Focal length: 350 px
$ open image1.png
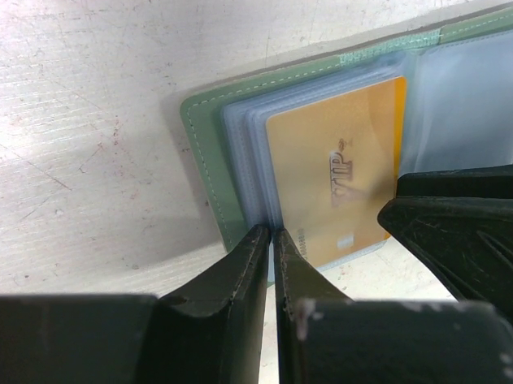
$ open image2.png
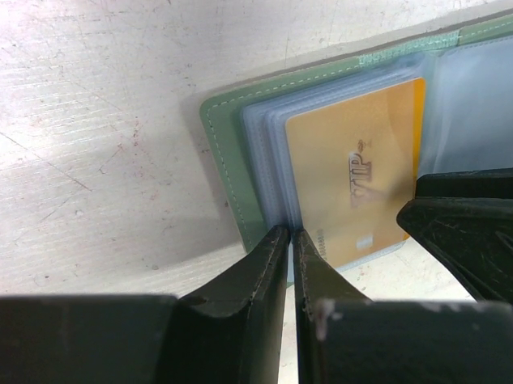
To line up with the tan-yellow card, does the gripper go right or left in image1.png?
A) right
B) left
A
